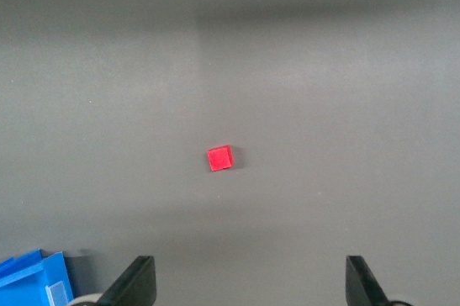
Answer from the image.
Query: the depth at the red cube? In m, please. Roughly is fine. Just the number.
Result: 0.59
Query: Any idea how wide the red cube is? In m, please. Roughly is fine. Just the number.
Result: 0.04
